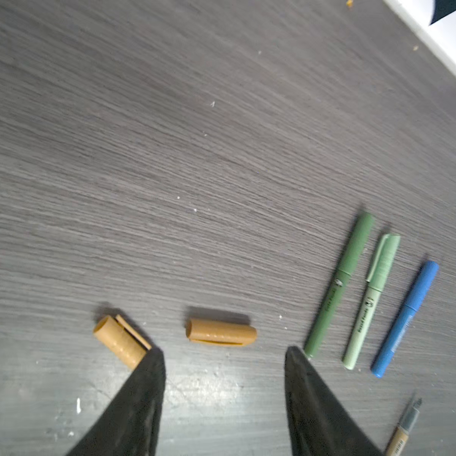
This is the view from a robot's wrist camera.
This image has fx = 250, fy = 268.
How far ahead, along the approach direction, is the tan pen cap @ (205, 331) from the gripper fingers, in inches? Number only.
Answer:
2.9
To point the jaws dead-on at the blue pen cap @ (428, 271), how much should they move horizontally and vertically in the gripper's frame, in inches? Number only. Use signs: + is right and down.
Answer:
9.5, 3.8
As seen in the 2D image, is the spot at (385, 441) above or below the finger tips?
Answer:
below
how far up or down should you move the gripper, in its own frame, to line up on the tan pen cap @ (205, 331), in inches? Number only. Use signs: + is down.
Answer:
2.7
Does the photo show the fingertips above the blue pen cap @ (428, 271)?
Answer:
no
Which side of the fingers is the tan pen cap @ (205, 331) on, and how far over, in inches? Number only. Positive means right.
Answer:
-0.4
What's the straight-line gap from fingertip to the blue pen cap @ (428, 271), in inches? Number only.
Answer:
12.3
